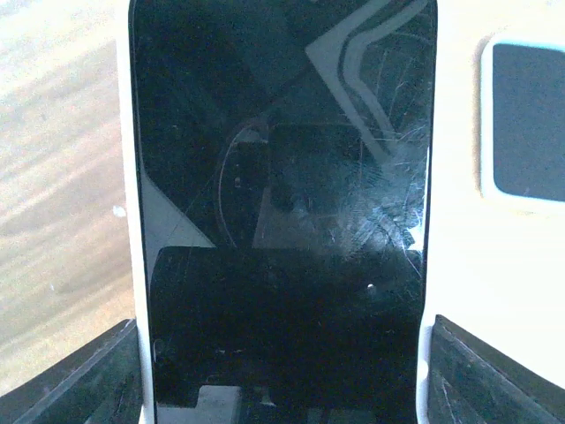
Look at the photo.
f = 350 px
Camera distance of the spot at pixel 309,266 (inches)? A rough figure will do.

3 inches or so.

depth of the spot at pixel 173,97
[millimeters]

It's 78 millimeters away.

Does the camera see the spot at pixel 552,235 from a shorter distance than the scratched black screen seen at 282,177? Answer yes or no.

no

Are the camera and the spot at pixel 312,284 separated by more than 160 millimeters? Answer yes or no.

no

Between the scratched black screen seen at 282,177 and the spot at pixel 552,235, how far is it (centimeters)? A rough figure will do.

About 28 centimeters.

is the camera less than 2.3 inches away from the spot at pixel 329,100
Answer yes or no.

no

